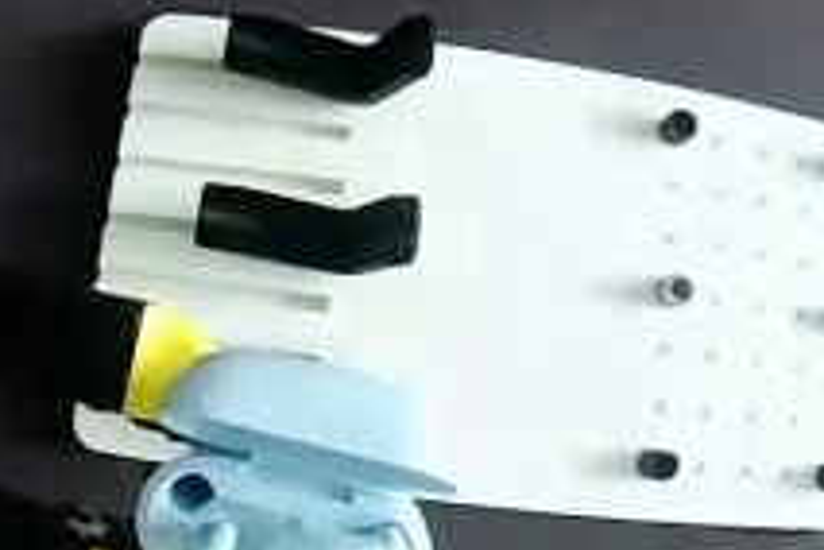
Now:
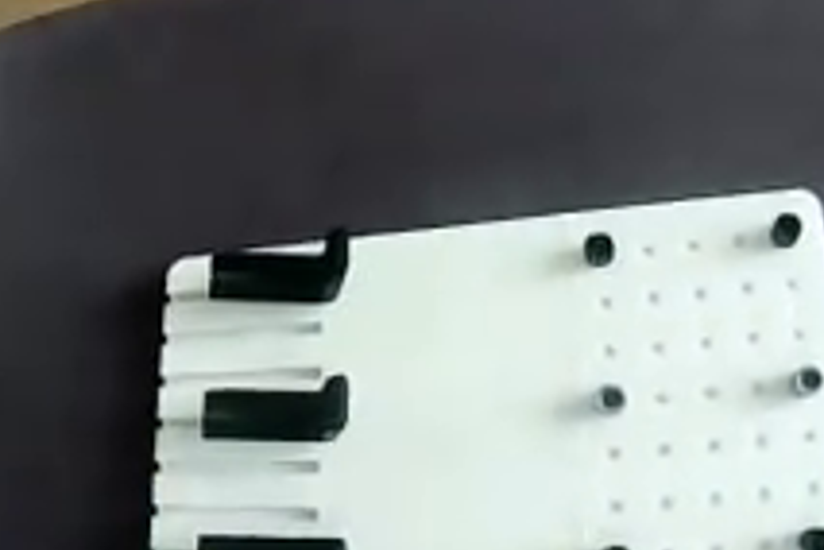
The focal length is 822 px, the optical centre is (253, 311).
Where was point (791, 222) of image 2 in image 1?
out of view
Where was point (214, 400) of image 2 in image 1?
[215, 198]
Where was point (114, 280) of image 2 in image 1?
[58, 28]
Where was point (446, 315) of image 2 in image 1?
[504, 155]
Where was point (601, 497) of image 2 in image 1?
[648, 393]
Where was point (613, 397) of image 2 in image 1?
[681, 288]
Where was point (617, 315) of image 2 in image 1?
[685, 203]
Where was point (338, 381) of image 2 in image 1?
[400, 202]
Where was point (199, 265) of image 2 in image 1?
[202, 25]
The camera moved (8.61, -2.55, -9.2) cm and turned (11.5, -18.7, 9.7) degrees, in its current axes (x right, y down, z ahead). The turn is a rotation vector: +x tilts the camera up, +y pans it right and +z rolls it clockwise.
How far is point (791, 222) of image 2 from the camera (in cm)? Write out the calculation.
Same point in image 1: out of view, so can't triangulate
Depth ≈ 27.1 cm
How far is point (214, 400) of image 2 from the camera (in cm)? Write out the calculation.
Same point in image 1: (215, 198)
Lens distortion: small
With the camera's turn undone = (215, 198) rotated by (-11.5, 18.7, -9.7) degrees = (483, 348)
Disparity in x = 483 - 214 = 269 px
Pixels from centre = 483 - 253 = 230 px
Depth = (focal length * move right - pixels from centre * move ahead) / disparity = (822 * 8.61 - 230 * (-9.2)) / 269 = (7077.42 - (-2116)) / 269 = 9193.42 / 269 = 34.2 cm
